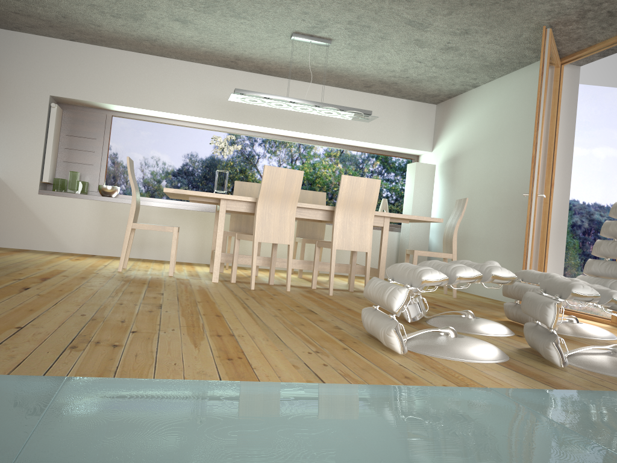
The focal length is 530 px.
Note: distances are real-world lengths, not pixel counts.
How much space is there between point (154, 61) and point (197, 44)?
0.83 metres

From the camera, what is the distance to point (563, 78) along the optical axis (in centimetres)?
535

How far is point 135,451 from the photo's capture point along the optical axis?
3.71 ft

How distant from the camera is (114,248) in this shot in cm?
631

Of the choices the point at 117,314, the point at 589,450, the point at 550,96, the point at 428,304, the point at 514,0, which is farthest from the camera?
the point at 550,96

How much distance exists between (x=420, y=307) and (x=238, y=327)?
140cm

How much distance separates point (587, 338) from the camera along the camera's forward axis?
3.46 m

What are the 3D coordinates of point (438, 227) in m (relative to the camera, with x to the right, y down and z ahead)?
(1.70, 0.16, 6.99)

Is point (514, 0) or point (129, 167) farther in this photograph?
point (129, 167)

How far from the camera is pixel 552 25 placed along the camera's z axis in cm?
450

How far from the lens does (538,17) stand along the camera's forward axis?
4391 mm

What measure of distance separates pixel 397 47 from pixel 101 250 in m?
4.03

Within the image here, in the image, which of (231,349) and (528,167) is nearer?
(231,349)

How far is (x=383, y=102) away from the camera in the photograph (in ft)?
23.6

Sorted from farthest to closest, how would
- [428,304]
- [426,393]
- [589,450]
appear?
[428,304] > [426,393] > [589,450]

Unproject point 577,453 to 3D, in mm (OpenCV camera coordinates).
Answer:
(695, 613, 1380)

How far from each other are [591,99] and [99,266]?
704 inches

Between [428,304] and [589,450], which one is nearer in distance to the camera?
[589,450]

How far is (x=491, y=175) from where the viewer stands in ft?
19.5

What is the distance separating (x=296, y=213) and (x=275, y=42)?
6.53 feet

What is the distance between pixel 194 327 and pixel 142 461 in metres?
1.45

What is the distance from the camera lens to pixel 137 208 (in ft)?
15.9

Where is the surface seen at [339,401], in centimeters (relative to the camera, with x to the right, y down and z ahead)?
(9, 56, 161)
